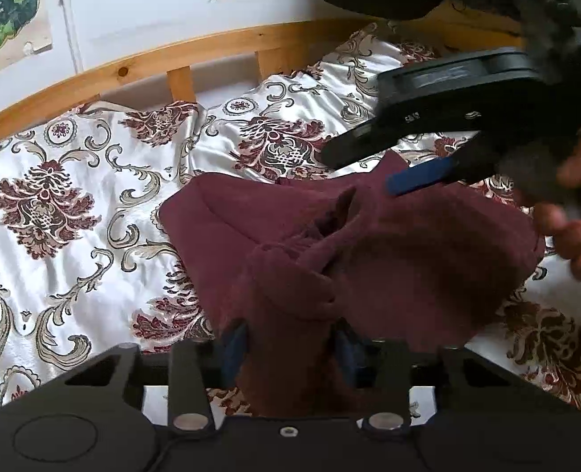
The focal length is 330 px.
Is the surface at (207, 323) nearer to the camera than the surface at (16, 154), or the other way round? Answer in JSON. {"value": "surface at (207, 323)"}
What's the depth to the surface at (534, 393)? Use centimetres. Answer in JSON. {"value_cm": 5.8}
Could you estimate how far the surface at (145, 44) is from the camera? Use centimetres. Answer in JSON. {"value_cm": 55.9}
